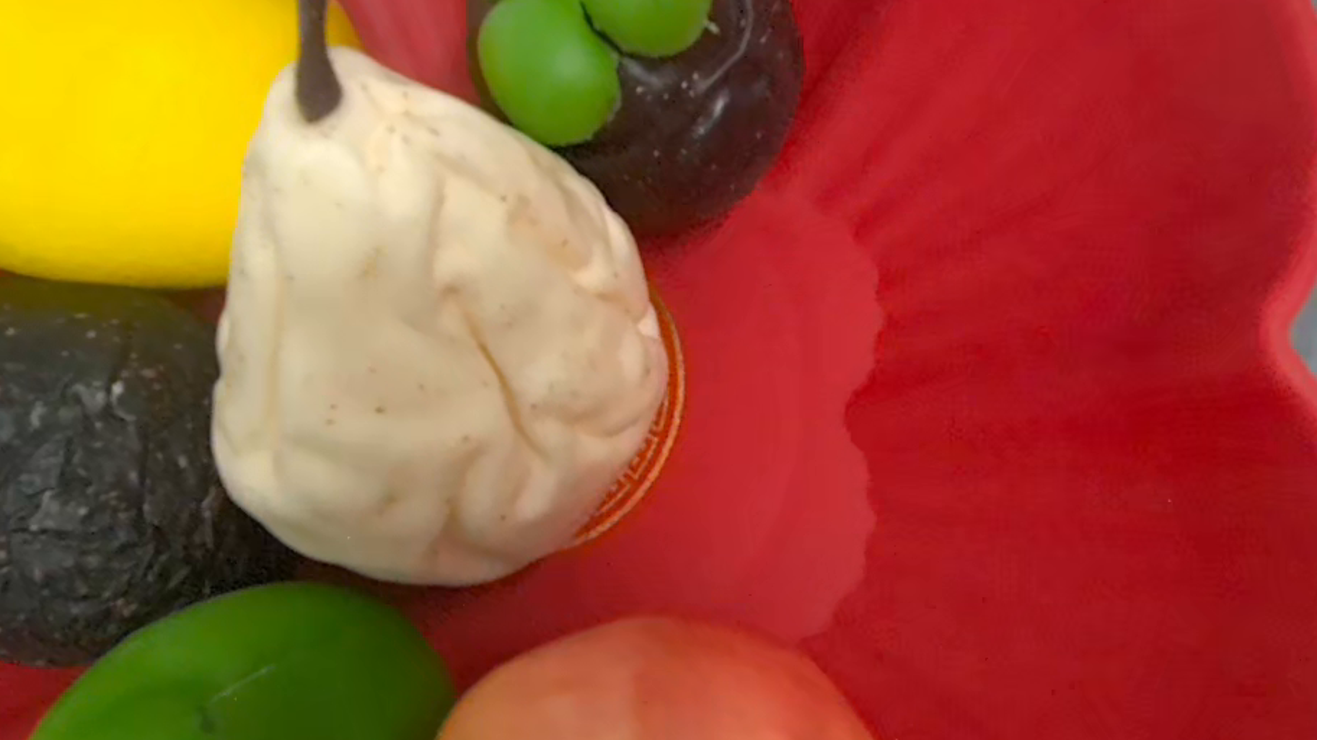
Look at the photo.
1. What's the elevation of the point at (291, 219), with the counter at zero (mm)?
89 mm.
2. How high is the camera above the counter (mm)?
177 mm.
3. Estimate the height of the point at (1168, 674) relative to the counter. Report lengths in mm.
36 mm.
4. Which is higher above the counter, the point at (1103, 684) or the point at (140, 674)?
The point at (140, 674).
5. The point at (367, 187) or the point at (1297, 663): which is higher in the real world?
The point at (367, 187).
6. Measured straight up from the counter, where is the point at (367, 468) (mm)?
64 mm.
